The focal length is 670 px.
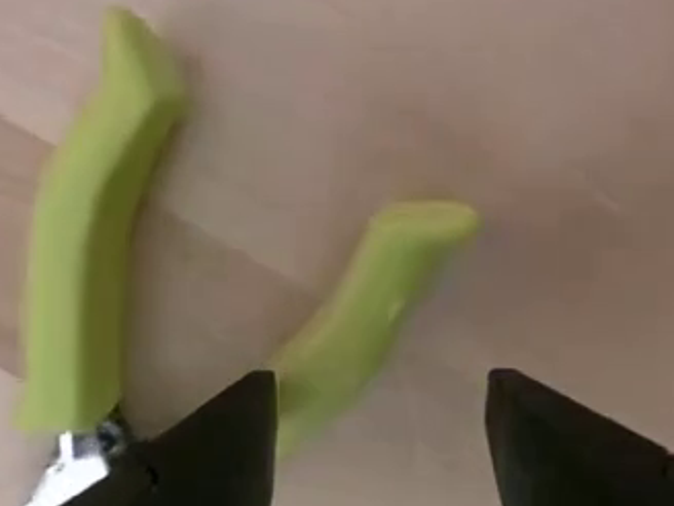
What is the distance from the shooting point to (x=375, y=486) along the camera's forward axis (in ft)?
0.428

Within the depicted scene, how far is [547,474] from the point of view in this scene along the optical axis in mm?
83

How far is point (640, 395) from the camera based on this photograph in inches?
4.76

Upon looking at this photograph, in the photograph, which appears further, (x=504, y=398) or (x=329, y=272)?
(x=329, y=272)

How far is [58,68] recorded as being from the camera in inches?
4.58

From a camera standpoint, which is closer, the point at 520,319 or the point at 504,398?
the point at 504,398

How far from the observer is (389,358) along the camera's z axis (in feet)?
0.405

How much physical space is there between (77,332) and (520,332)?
0.076 meters

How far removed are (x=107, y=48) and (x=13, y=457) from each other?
0.288ft

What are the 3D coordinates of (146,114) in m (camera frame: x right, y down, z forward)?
(-0.029, -0.021, 0.103)

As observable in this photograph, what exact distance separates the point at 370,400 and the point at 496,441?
0.031m

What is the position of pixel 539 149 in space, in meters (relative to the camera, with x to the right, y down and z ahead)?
(0.034, -0.017, 0.112)

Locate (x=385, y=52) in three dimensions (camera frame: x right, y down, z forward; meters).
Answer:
(0.008, -0.033, 0.111)

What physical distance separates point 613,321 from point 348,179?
5.3 centimetres

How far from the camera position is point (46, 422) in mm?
107

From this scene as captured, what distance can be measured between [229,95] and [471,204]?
0.045m

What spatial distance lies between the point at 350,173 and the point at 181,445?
0.058m

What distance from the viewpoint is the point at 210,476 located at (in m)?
0.068

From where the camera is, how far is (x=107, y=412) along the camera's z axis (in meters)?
0.114

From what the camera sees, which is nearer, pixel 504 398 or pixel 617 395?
pixel 504 398

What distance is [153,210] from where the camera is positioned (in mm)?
121
